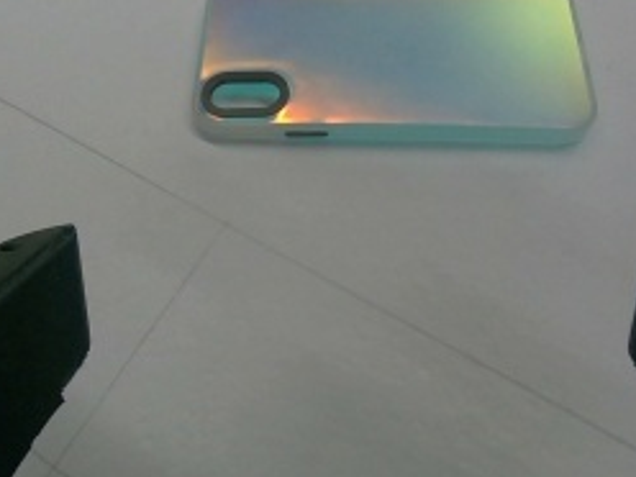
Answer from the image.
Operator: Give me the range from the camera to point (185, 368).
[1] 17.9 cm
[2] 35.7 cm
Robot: [1] 17.9 cm
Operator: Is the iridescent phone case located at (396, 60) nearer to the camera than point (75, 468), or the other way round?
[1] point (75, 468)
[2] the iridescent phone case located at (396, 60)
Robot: [1] point (75, 468)
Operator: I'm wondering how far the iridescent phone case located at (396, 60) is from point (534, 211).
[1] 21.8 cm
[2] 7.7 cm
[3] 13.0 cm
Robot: [2] 7.7 cm
